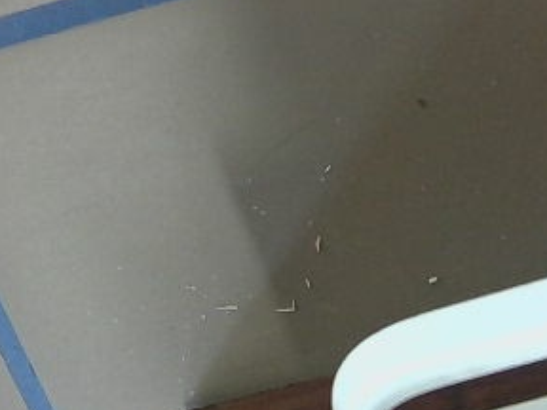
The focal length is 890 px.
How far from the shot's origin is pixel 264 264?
1.086ft

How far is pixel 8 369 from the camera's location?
356mm

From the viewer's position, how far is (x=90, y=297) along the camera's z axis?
0.340 m

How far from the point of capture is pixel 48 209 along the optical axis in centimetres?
32.4

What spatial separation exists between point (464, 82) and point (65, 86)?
13.5 centimetres

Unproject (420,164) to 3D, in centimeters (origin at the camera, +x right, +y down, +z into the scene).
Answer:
(5.2, -1.4, 31.1)

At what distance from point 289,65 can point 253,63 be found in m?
0.012

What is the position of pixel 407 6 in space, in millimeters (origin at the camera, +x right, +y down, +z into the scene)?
(43, -64, 288)

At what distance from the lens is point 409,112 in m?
0.303

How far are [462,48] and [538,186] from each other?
0.059 meters

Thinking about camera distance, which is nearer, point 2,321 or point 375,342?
point 375,342

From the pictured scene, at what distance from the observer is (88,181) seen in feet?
1.045

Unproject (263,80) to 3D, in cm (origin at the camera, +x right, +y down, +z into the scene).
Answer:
(-0.4, -4.2, 30.0)

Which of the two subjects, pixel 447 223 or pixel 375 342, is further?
pixel 447 223

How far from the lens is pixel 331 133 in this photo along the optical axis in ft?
1.009

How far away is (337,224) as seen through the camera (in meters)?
0.323

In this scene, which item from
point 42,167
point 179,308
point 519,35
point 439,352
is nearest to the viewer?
point 439,352

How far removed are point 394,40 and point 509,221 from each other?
8.0 cm

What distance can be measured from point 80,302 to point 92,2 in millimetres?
116

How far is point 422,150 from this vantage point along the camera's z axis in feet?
1.014

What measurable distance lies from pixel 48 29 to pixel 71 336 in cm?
12.2

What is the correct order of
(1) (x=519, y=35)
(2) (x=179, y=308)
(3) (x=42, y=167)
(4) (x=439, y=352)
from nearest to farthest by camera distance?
(4) (x=439, y=352)
(1) (x=519, y=35)
(3) (x=42, y=167)
(2) (x=179, y=308)

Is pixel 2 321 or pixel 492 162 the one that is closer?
pixel 492 162
